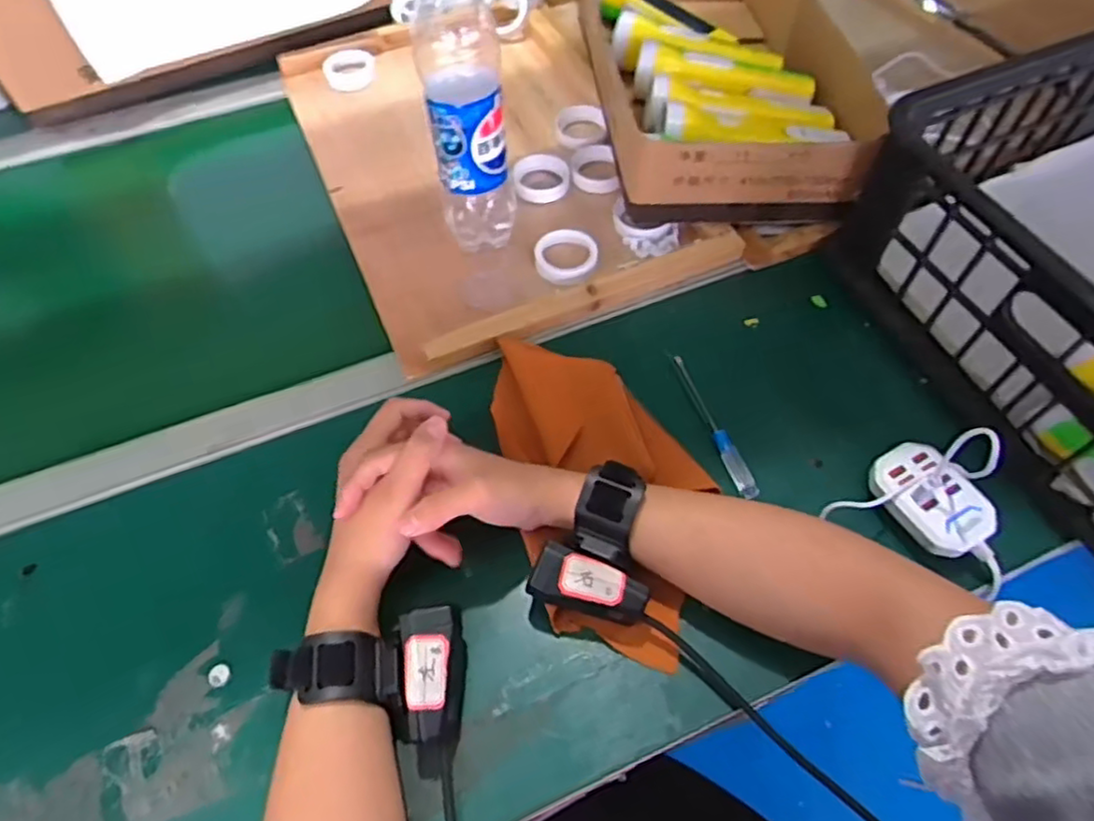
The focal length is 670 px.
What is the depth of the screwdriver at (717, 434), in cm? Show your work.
Opposite edges: (680, 356), (753, 499)
Physical size parallel to the image plane ≈ 11.8 cm
Size in pixels = √((753 − 680)² + (499 − 356)²) = 161 px
Depth = focal length × physical size ÷ size in pixels = 670 × 11.8 ÷ 161 = 49.1 cm
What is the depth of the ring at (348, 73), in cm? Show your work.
Opposite edges: (322, 70), (375, 70)
Physical size parallel to the image plane ≈ 5.9 cm
Size in pixels = 375 − 322 = 53 px
Depth = focal length × physical size ÷ size in pixels = 670 × 5.9 ÷ 53 = 74.6 cm
